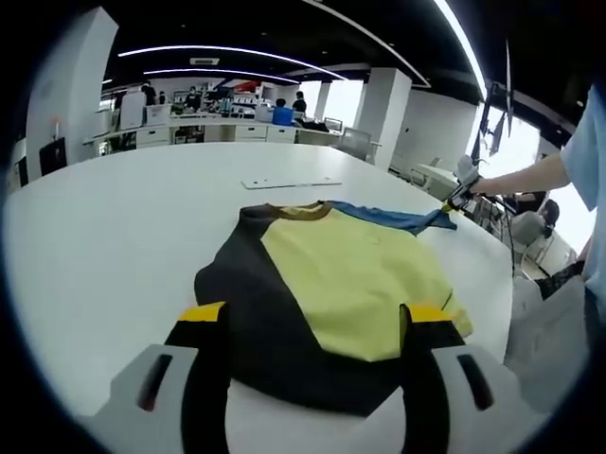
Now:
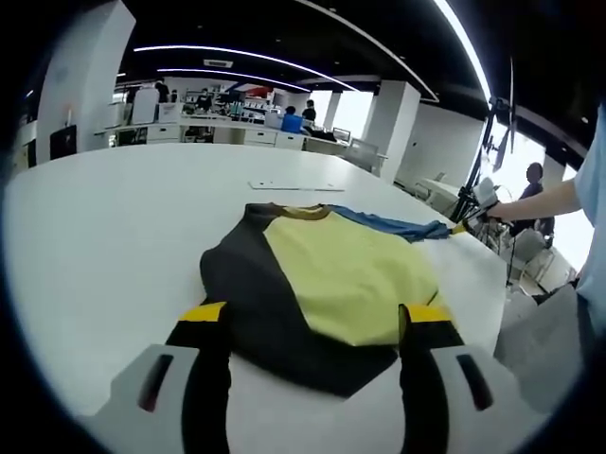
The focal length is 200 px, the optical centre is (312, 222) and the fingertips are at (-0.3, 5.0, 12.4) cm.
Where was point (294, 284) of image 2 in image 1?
[298, 297]
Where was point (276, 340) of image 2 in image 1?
[284, 365]
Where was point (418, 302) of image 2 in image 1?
[433, 307]
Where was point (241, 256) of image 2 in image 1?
[239, 269]
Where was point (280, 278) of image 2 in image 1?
[283, 291]
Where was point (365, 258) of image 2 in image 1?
[373, 259]
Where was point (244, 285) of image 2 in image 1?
[245, 305]
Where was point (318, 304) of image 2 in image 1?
[327, 317]
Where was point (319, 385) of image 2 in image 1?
[331, 407]
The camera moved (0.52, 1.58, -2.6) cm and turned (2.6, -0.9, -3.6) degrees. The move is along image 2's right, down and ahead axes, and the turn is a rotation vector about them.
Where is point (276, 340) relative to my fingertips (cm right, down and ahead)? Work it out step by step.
In image 1: (284, 365)
Lens distortion: too large to triangulate
Estimated depth ≈ 14.8 cm
Right of the camera ≈ -3.1 cm
Down from the camera ≈ 10.2 cm
Offset = (right, down, depth) - fingertips = (-3.1, 10.2, 14.8) - (-0.3, 5.0, 12.4) = (-2.8, 5.2, 2.4) cm
If I closed now, would that point be between the fingertips? no
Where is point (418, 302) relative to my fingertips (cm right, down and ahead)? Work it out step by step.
In image 1: (433, 307)
Lens distortion: too large to triangulate
Estimated depth ≈ 19.4 cm
Right of the camera ≈ 12.3 cm
Down from the camera ≈ 9.2 cm
Offset = (right, down, depth) - fingertips = (12.3, 9.2, 19.4) - (-0.3, 5.0, 12.4) = (12.6, 4.2, 7.0) cm
If I closed now, would that point be between the fingertips? no
